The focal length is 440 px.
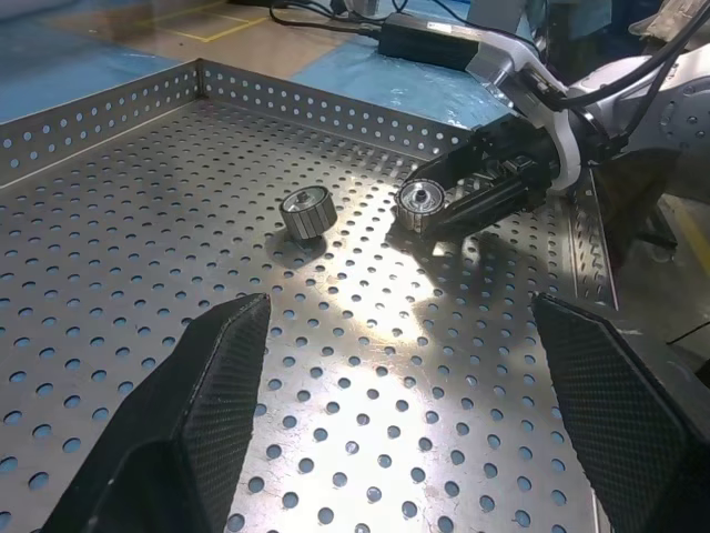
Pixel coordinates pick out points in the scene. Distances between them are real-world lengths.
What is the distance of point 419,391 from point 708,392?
0.517 ft

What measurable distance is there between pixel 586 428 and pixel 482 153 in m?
0.273

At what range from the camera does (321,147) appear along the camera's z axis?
0.406m

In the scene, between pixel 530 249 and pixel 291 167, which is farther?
pixel 291 167

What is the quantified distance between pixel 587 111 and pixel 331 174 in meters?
0.194

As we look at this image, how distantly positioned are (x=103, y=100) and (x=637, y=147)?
0.401m

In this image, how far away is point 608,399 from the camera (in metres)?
0.075

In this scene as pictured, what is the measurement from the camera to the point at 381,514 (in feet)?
0.550

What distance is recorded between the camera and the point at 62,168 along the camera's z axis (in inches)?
12.66

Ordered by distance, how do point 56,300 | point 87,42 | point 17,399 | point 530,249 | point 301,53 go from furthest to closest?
point 301,53, point 87,42, point 530,249, point 56,300, point 17,399

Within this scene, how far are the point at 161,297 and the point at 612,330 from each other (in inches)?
8.69

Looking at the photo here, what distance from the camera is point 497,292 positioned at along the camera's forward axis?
0.280 meters

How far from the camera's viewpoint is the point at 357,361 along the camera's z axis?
223mm

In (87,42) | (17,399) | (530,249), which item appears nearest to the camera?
(17,399)

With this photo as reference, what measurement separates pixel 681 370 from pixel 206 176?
1.090 feet

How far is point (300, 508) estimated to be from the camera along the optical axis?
0.540 ft

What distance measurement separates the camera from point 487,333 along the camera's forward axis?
250 millimetres

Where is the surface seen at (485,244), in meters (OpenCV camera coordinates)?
(0.094, -0.019, 0.319)

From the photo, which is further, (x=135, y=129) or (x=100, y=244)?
(x=135, y=129)

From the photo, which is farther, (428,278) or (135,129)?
(135,129)

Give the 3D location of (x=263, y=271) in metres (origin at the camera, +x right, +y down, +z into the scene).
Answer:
(-0.056, 0.001, 0.264)

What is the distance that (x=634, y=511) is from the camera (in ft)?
0.222

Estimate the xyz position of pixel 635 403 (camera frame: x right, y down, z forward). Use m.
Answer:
(0.044, 0.021, 0.068)
